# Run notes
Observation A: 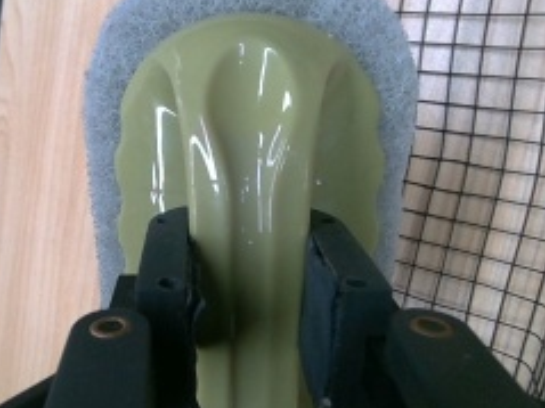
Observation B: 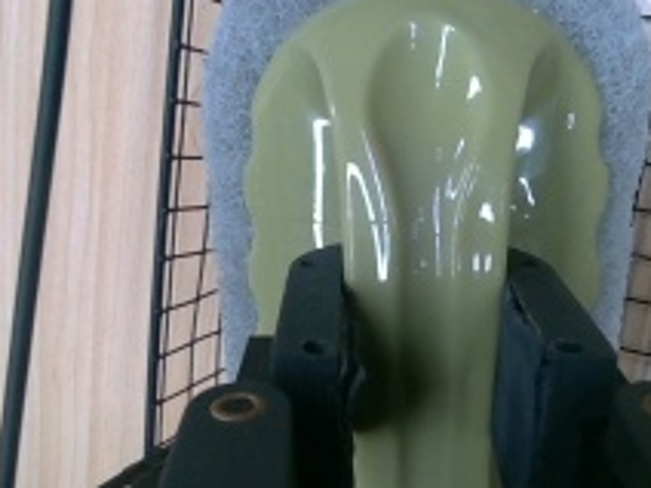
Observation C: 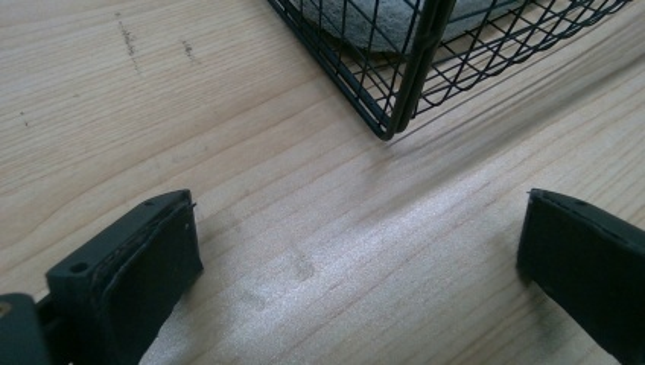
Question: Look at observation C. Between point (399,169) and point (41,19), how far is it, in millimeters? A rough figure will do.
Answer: 169

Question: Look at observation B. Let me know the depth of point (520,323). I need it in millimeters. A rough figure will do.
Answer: 84

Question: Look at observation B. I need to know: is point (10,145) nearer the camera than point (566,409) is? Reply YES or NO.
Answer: NO.

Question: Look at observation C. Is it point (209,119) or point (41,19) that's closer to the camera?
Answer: point (209,119)

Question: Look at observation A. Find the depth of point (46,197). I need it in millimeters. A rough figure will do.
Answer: 343

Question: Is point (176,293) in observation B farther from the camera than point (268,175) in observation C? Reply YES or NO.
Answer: YES.

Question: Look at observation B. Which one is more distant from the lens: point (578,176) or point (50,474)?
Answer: point (50,474)

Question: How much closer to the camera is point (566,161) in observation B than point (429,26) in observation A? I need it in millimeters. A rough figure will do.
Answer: 147

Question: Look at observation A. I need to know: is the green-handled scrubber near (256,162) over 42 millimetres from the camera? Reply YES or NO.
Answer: YES.

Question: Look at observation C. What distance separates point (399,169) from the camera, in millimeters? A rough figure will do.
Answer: 112

